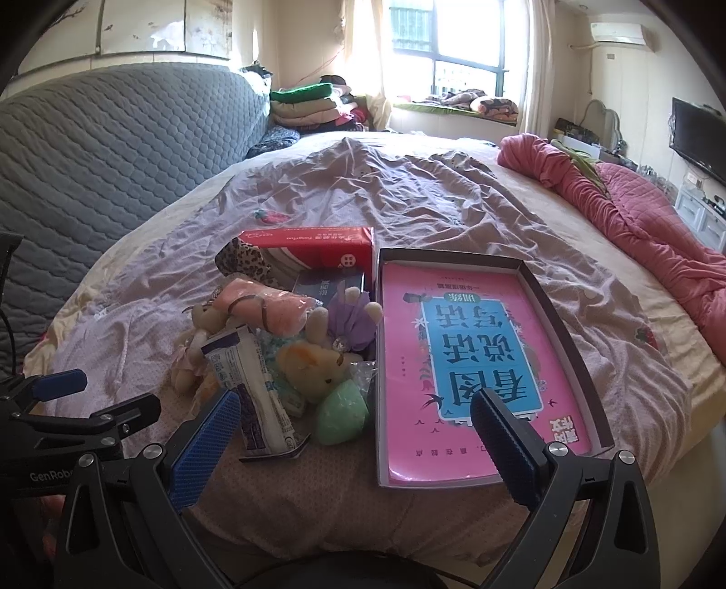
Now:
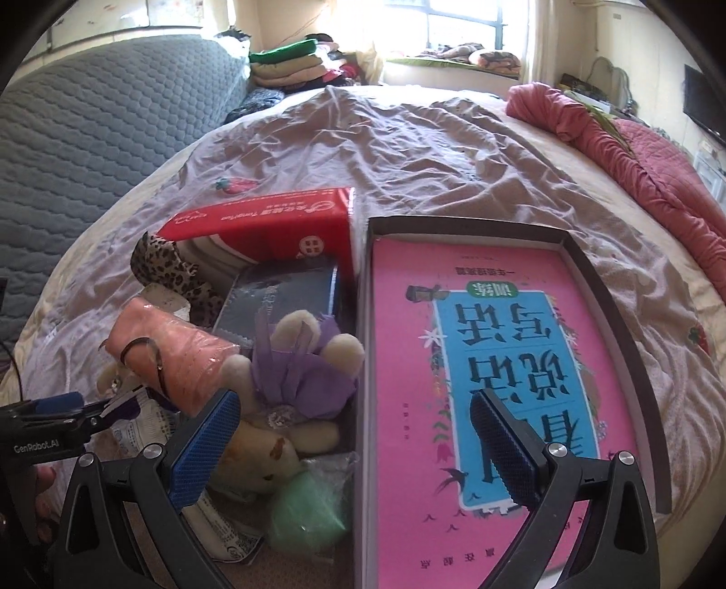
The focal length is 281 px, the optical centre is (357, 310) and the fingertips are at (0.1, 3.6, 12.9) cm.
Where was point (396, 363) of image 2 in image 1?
[396, 335]
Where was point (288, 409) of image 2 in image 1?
[344, 339]
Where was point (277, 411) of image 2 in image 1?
[338, 340]
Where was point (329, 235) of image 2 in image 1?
[359, 255]
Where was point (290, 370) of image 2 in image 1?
[351, 315]
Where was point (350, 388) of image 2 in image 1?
[373, 334]
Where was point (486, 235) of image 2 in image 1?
[461, 263]
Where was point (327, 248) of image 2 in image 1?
[357, 262]
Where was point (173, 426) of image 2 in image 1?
[264, 350]
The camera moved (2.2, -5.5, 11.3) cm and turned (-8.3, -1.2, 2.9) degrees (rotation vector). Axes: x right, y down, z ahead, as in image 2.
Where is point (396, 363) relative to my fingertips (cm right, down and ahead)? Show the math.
Same point in image 1: (396, 335)
Lens distortion: small
Corrected for the turn = (396, 335) rotated by (8.3, 1.2, -2.9) degrees = (402, 292)
Disparity in y = 292 - 363 = -71 px
Pixels from centre = 292 - 310 = -18 px
Depth = (focal length * move down - pixels from centre * move ahead) / disparity = (281 * (-5.5) - (-18) * 11.3) / (-71) = (-1545.5 - (-203.4)) / (-71) = -1342.1 / (-71) = 18.9 cm
Right of the camera = (x - centre x) * depth / focal length = (396 - 357) * 18.9 / 281 = 2.6 cm
Down from the camera = (y - centre y) * depth / focal length = (363 - 310) * 18.9 / 281 = 3.6 cm
From the fingertips = (right, down, depth) - fingertips = (2.6, 3.6, 18.9) - (0.1, 3.6, 12.9) = (2.5, 0.0, 6.0) cm
If I closed now, would that point be between the fingertips? no
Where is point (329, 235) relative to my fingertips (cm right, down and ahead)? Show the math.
Same point in image 1: (359, 255)
Lens distortion: small
Corrected for the turn = (359, 255) rotated by (8.3, 1.2, -2.9) degrees = (361, 211)
Disparity in x = 361 - 329 = 32 px
Pixels from centre = 361 - 357 = 4 px
Depth = (focal length * move right - pixels from centre * move ahead) / disparity = (281 * 2.2 - 4 * 11.3) / 32 = (618.2 - 45.2) / 32 = 573 / 32 = 17.9 cm
Right of the camera ≈ -1.9 cm
Down from the camera ≈ -4.9 cm
From the fingertips = (right, down, depth) - fingertips = (-1.9, -4.9, 17.9) - (0.1, 3.6, 12.9) = (-2.0, -8.5, 5.0) cm
If I closed now, would that point be between the fingertips? no
